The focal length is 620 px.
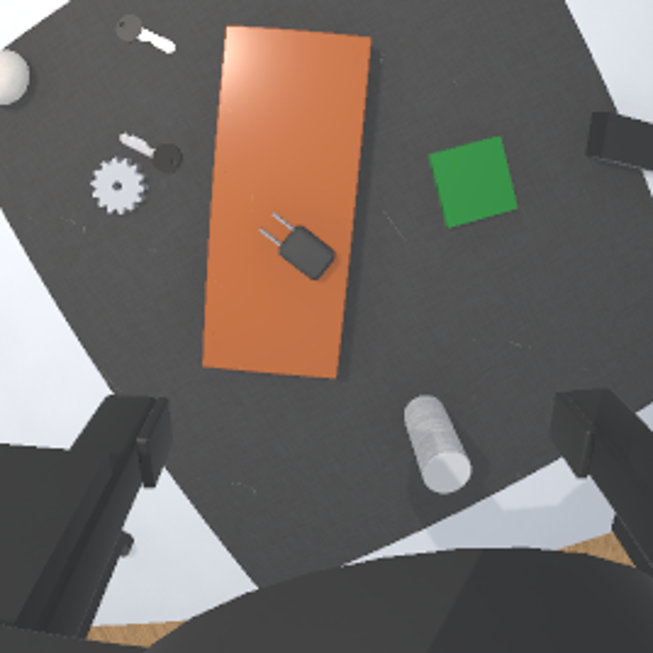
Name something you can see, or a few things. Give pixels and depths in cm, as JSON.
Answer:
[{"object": "gear", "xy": [110, 188], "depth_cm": 40.4}, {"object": "key", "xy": [157, 154], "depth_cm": 40.5}, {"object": "tile", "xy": [473, 181], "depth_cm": 41.1}, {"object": "cylinder", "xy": [437, 444], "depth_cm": 39.6}, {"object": "box", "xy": [293, 179], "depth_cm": 38.4}, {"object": "charger", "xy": [303, 249], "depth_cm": 38.1}]

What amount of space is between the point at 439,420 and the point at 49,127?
346mm

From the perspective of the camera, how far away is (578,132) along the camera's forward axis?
411mm

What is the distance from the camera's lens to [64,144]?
40.4 cm

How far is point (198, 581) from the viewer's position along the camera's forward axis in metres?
0.521

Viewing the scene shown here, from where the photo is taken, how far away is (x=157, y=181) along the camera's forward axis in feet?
1.359

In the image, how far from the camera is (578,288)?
17.61 inches

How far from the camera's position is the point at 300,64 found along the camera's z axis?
1.187 feet

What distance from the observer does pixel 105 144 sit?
0.405m

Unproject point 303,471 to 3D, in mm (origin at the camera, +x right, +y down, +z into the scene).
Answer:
(-18, 115, 486)

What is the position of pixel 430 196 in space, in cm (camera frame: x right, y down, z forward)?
(7.3, -9.0, 42.3)

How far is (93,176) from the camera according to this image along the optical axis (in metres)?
0.412
